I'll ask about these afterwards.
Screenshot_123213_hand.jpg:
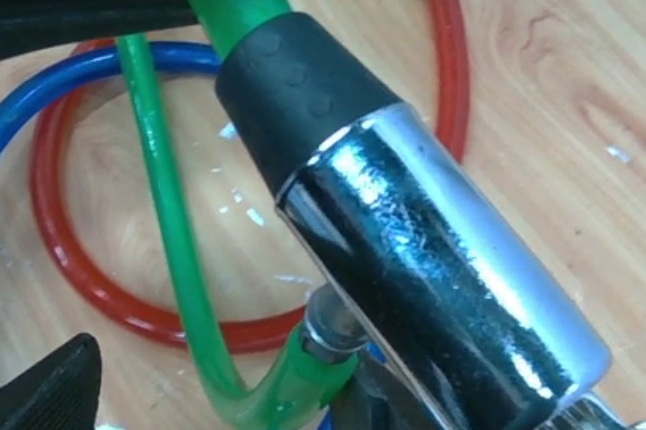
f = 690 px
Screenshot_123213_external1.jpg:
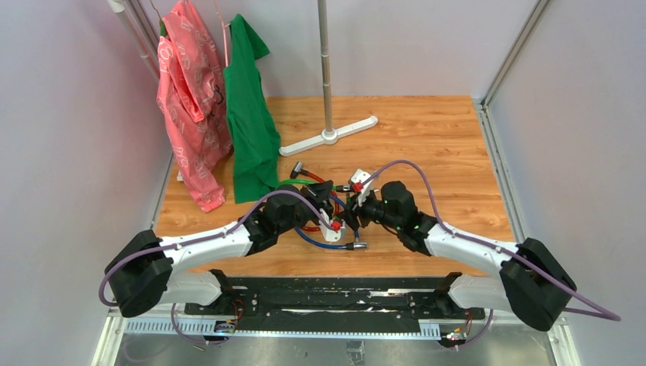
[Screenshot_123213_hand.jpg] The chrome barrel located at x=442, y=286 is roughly 0.8 inches across.
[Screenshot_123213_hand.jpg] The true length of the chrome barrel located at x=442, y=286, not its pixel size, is 1.4 inches.
